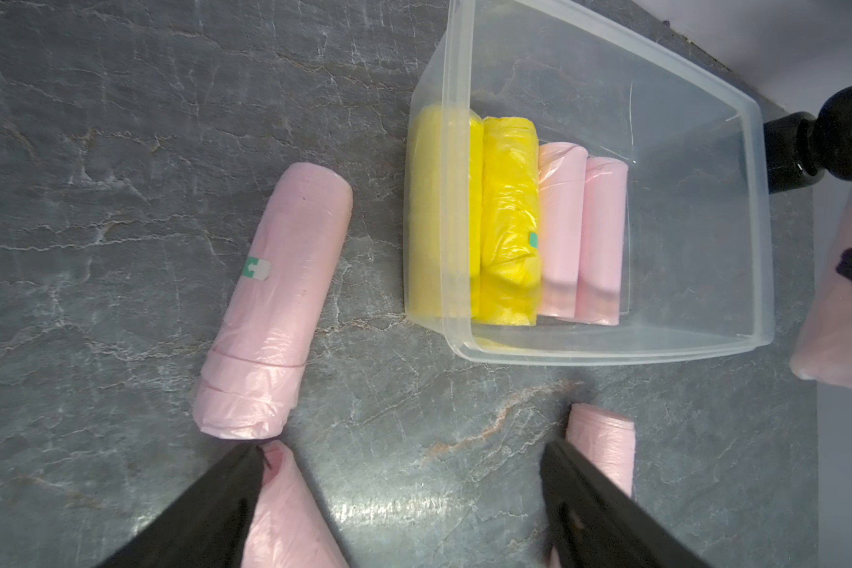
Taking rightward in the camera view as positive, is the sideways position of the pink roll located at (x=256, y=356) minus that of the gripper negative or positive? Negative
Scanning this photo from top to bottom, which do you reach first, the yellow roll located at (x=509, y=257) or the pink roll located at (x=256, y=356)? The yellow roll
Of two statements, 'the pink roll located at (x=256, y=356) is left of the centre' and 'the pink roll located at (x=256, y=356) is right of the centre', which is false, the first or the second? The second
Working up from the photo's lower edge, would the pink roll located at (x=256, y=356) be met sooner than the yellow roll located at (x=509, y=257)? Yes
